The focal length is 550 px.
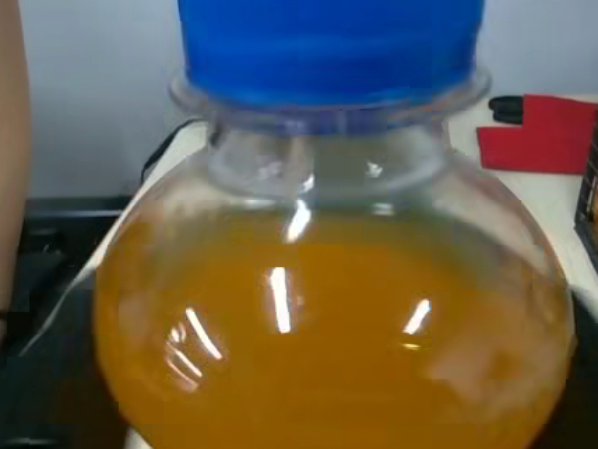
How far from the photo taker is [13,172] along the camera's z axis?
40.6 cm

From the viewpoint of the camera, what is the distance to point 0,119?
389mm

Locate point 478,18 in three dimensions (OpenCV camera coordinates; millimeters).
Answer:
(22, -25, 70)

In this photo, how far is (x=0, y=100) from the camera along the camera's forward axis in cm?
38.5

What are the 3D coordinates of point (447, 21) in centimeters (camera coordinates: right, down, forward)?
(1.6, -2.2, 6.0)

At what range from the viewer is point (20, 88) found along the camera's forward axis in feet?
1.311

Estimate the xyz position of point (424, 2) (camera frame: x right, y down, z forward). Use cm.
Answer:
(1.3, -2.2, 5.7)

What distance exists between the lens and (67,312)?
7.3cm

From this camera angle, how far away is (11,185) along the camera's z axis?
0.408 meters

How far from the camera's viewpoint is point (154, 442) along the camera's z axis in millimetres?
68

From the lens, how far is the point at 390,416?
65mm

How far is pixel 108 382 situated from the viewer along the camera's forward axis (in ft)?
0.227
